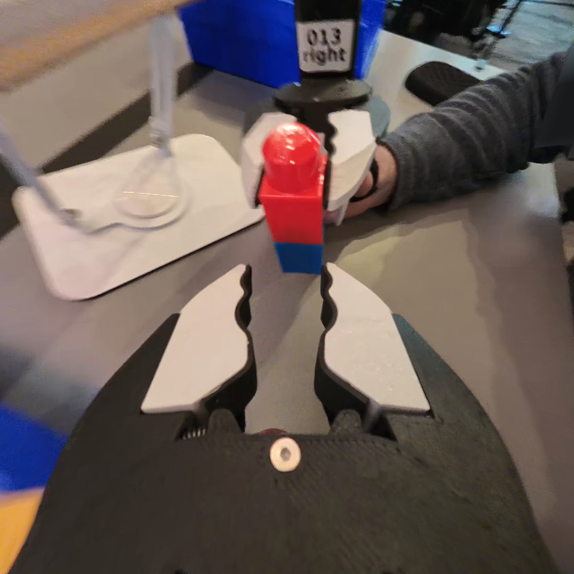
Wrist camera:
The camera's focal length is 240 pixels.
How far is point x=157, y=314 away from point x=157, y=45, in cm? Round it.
23 centimeters.
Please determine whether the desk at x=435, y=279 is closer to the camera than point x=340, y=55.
No.
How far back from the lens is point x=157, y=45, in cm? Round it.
20 centimeters.
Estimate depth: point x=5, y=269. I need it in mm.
222 millimeters.
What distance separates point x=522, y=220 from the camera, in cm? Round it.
33 centimeters.
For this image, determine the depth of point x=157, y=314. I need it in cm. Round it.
22 centimeters.
